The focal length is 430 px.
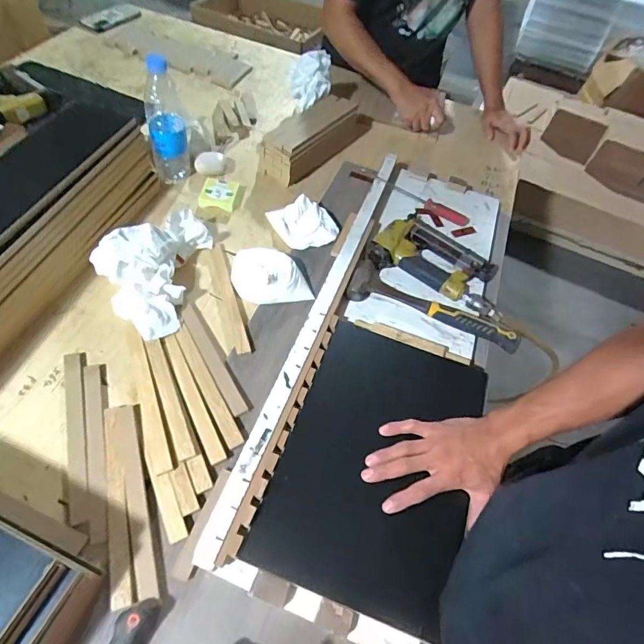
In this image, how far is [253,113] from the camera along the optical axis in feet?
3.285

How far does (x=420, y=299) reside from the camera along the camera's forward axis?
0.711 meters

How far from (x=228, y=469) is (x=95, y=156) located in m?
0.595

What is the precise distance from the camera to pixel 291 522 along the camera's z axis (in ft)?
1.570

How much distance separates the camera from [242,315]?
67.3 centimetres

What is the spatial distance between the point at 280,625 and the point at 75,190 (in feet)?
2.508

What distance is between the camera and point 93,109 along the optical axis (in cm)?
80.4

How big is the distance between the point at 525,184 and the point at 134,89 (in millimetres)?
1583

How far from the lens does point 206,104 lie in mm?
1036

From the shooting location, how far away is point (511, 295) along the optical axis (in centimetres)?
177.3

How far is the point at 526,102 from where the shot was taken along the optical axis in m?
2.087

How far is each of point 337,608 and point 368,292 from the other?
42.6cm

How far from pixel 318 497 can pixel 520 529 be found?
228 millimetres

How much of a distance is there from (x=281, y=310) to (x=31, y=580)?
0.440 metres

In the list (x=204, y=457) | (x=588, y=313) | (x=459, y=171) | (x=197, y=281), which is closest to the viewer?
(x=204, y=457)

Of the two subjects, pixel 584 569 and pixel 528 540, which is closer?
pixel 584 569

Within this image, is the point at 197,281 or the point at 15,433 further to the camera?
the point at 197,281

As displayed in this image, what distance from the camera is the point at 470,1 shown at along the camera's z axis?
102.5 centimetres

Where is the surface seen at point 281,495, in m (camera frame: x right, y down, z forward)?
(-0.047, 0.199, 0.492)

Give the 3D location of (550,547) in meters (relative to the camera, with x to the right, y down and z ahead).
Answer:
(0.157, 0.155, 0.294)

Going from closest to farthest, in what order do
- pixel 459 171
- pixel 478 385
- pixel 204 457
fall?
pixel 204 457 < pixel 478 385 < pixel 459 171

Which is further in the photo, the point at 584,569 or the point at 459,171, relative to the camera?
the point at 459,171

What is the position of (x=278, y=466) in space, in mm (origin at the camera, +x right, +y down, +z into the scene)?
(-52, 172, 509)
